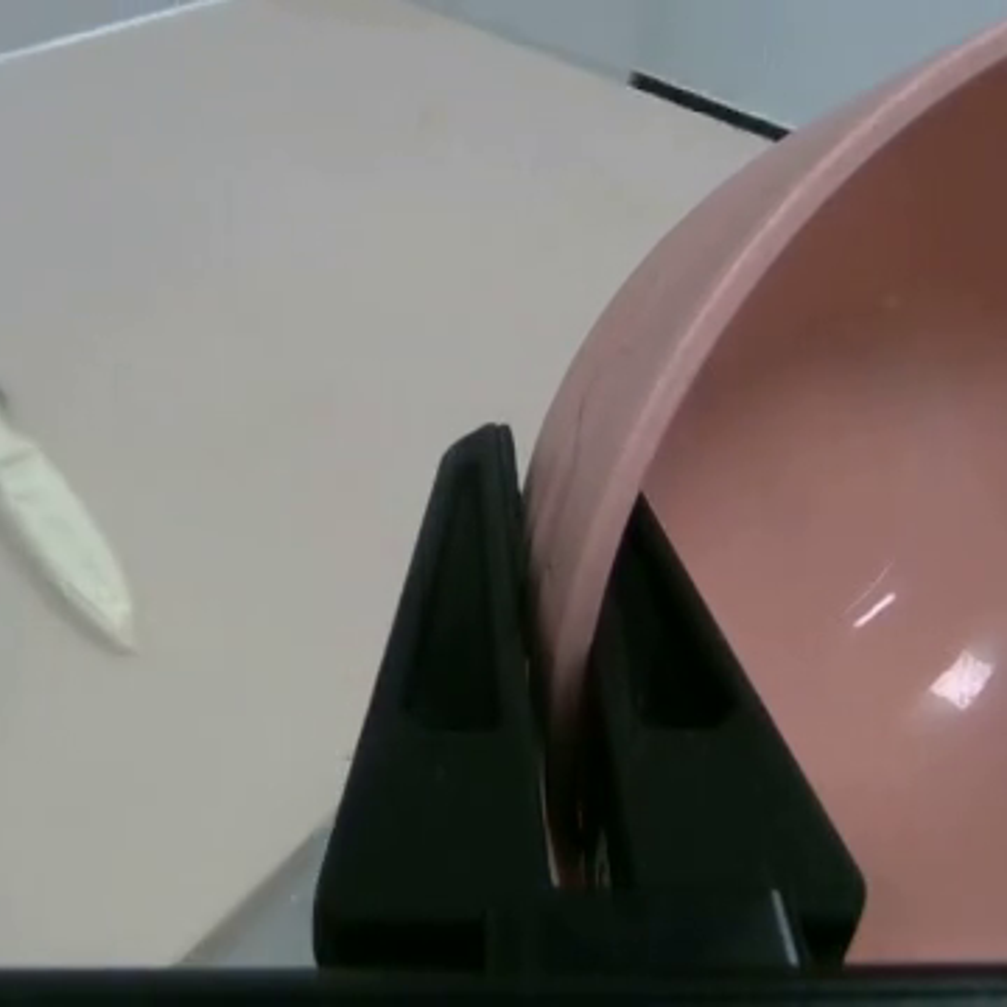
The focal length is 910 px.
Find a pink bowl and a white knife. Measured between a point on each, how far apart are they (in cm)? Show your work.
Pink bowl: pixel (963, 387), depth ≈ 14.5 cm
White knife: pixel (43, 513), depth ≈ 35.4 cm
Offset in the image plane ≈ 24.6 cm
Depth offset = 35.4 - 14.5 = 20.9 cm
Distance = √(offset in the image plane² + depth offset²) = √(24.6² + 20.9²) = 32.3 cm
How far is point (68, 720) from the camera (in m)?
0.299
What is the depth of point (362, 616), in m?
0.334
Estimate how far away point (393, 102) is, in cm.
68.9
